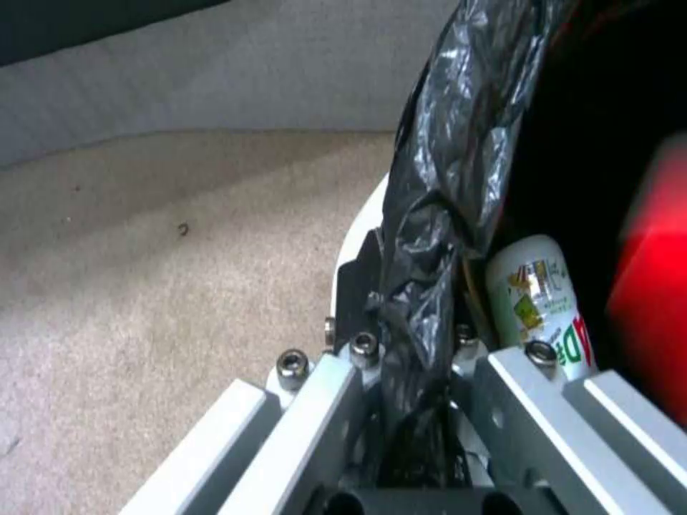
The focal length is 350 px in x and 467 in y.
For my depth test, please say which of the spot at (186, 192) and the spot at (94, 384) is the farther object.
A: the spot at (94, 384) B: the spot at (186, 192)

B

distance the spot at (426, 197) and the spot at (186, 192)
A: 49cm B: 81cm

A

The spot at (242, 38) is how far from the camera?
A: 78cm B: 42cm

B

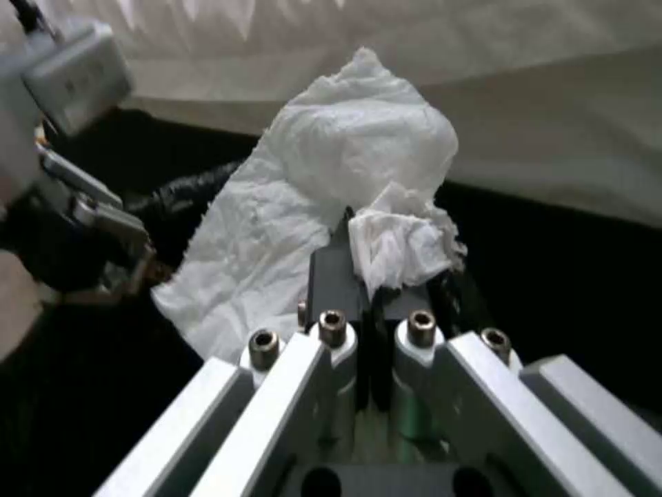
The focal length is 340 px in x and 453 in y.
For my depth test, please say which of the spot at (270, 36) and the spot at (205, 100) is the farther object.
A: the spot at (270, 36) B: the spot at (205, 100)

B

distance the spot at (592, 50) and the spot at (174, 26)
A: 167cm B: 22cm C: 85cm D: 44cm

D

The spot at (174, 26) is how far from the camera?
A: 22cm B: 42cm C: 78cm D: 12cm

B

